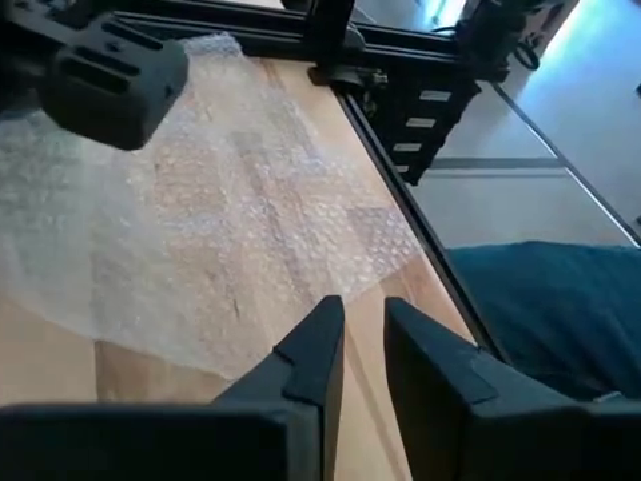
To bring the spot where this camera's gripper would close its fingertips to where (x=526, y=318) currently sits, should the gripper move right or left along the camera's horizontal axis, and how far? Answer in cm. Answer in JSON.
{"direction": "right", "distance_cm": 20.2}

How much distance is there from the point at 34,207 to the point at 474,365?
27.1 centimetres

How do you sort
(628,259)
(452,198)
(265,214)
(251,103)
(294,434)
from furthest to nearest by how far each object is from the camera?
(452,198), (628,259), (251,103), (265,214), (294,434)

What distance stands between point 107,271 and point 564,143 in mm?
2577

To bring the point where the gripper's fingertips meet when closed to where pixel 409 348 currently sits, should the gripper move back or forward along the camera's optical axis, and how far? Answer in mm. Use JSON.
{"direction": "back", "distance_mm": 28}

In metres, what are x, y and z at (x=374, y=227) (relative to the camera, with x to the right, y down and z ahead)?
(0.042, -0.010, 0.334)

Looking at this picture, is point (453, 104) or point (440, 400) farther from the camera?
point (453, 104)

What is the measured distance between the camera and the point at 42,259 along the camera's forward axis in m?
0.240

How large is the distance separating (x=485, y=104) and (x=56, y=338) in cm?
260.8

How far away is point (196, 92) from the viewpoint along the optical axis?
381mm

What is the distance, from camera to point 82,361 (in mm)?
212

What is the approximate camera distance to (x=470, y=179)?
1899mm

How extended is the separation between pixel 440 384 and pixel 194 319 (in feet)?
0.654

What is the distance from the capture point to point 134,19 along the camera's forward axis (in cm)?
40.0

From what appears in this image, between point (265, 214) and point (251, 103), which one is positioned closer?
point (265, 214)

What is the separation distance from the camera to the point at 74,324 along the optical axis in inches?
8.77

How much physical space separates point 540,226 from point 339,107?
167.0 centimetres

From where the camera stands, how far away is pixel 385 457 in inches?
8.75

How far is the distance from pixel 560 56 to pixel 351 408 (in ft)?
12.210

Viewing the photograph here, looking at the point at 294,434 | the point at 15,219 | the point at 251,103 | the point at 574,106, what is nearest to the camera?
the point at 294,434

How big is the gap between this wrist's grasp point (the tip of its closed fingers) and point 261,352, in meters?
0.147

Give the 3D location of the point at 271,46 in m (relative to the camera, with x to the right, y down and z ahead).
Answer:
(-0.050, -0.199, 0.444)

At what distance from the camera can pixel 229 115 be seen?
0.373m

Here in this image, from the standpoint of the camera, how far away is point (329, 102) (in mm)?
430

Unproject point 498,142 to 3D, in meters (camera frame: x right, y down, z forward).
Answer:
(0.915, -0.504, 2.205)

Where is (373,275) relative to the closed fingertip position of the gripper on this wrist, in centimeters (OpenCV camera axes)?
(2.5, 0.4, 19.3)
